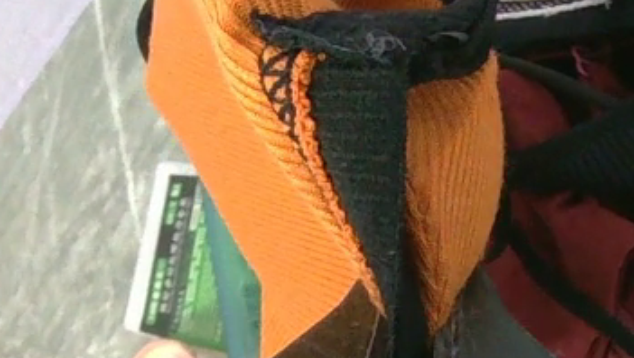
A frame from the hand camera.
**Say the depth of the spot at pixel <615, 203>. A rough figure will do.**
17 cm

**Could you estimate how far the spot at pixel <273, 38> is from the camera? A rough figure will do.**
10 cm

**In terms of distance from the camera, does the spot at pixel <235, 311> exceed the spot at pixel <439, 331>? Yes or no?**
yes

**What's the length of the vector from the spot at pixel <235, 311> to the spot at pixel <309, 82>? A rough figure will do.**
20 cm

**How far is the spot at pixel <615, 203> from the spot at pixel <347, 196>? A rough figure will do.**
10 cm

**How far is the spot at pixel <309, 82> from where the picture was taken? A rough figure will do.**
10 cm

